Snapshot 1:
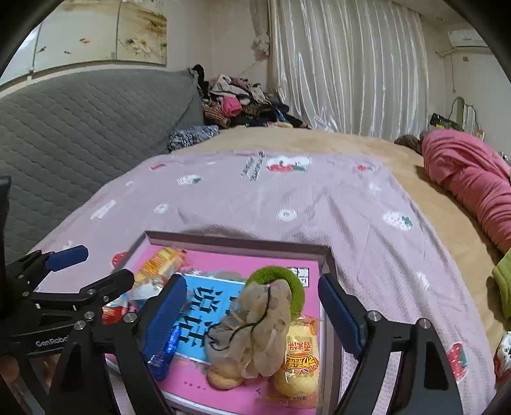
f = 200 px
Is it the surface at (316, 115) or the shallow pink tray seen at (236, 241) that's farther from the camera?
surface at (316, 115)
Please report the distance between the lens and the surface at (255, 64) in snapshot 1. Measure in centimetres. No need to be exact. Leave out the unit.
184
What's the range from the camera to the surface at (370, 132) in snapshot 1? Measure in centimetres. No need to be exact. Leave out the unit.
197
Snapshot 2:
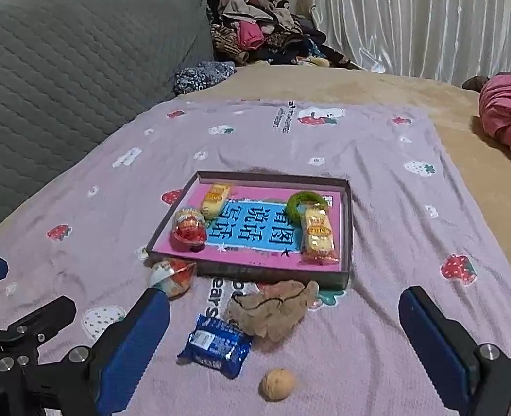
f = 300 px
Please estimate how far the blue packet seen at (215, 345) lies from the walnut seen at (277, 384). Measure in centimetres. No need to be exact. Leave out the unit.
8
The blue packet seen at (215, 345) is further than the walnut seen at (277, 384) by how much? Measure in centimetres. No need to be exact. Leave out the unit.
5
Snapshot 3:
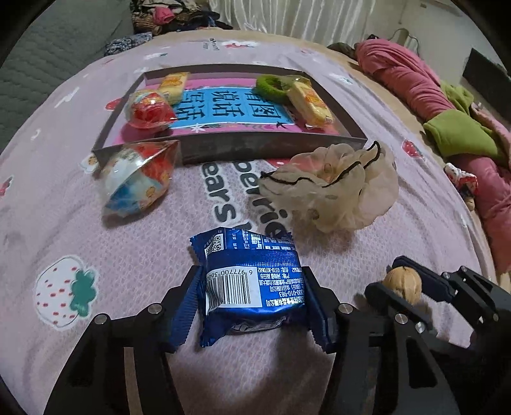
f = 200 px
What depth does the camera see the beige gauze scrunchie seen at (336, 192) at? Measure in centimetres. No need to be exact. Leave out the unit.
11
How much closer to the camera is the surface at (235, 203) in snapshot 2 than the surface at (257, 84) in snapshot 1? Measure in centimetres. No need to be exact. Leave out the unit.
131
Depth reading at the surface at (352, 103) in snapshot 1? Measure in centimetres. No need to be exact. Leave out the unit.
181
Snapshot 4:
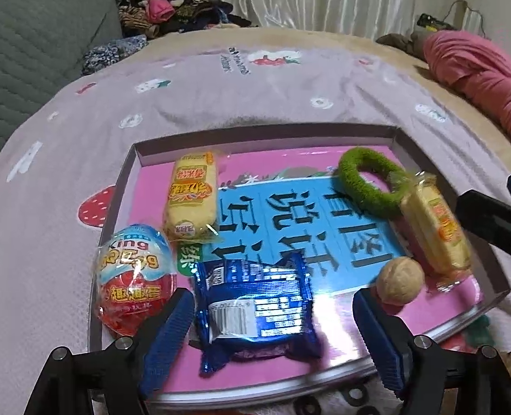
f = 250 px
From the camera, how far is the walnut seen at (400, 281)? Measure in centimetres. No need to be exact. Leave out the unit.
13
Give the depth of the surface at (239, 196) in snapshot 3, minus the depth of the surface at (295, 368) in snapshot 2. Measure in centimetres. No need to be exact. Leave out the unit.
-13
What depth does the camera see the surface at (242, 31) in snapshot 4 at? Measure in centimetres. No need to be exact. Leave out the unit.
98
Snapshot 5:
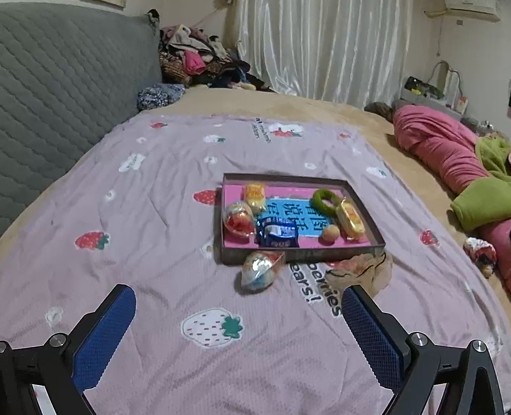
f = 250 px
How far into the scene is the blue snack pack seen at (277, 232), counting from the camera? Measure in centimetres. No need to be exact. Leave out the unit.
42
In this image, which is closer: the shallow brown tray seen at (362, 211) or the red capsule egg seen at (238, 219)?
red capsule egg
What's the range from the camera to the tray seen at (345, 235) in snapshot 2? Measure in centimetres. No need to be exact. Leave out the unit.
46
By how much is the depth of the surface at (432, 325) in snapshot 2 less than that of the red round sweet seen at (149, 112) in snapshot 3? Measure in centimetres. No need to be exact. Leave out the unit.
8
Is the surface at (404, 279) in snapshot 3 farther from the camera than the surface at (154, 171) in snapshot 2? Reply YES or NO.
NO
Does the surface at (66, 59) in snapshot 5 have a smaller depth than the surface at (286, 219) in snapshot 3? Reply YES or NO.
NO
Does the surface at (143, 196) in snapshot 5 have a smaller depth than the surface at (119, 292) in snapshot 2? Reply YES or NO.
NO
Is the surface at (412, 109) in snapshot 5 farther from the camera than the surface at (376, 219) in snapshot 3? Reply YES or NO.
YES
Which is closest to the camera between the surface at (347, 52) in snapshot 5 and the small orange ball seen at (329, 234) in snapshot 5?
small orange ball seen at (329, 234) in snapshot 5
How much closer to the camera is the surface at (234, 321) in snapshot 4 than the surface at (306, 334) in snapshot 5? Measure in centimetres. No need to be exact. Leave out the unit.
17
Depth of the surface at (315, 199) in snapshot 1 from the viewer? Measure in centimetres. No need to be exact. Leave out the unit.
40
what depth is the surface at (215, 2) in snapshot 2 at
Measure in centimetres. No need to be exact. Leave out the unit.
179
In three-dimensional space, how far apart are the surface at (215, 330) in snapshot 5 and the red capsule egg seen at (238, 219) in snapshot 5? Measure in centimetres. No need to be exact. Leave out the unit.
19
